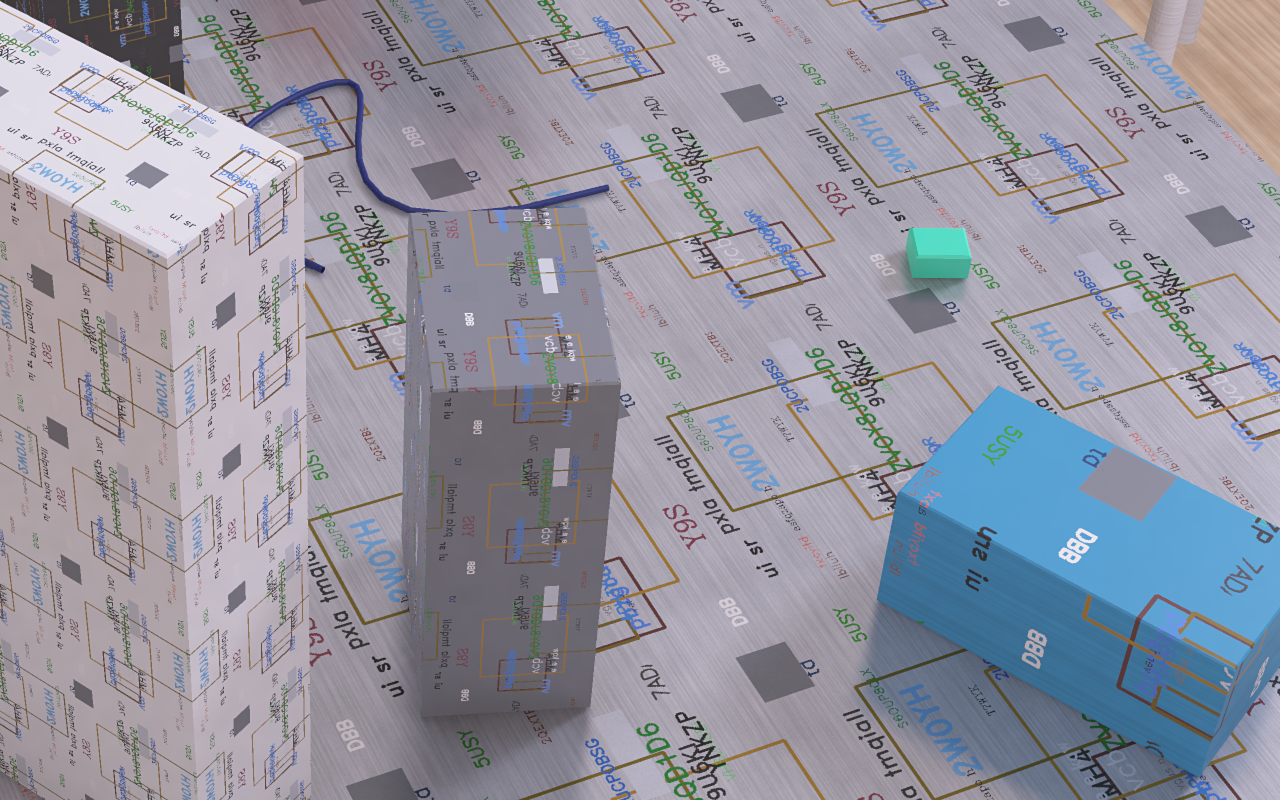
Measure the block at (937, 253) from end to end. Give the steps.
Physical span ≈ 2.7 cm
Endpoints: (907, 253), (969, 253)
Apparent span = 969 - 907 = 62 px
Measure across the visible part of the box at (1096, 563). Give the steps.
Physical span ≈ 9.5 cm
Endpoints: (1030, 684), (1152, 463)
Apparent span = sqrt((1152 - 1030)^2 + (684 - 463)^2) = 252 px
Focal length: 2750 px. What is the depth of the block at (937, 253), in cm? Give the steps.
Distance = focal length * physical span / apparent span = 2750 * 2.7 / 62 = 119.8 cm
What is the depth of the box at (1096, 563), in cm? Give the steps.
Distance = focal length * physical span / apparent span = 2750 * 9.5 / 252 = 103.7 cm
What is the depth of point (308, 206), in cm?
119.4
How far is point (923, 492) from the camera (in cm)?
100.8
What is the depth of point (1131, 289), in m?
1.194
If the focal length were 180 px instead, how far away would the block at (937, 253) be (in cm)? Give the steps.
Distance = focal length * physical span / apparent span = 180 * 2.7 / 62 = 7.8 cm
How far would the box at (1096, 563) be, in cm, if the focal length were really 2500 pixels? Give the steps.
Distance = focal length * physical span / apparent span = 2500 * 9.5 / 252 = 94.2 cm
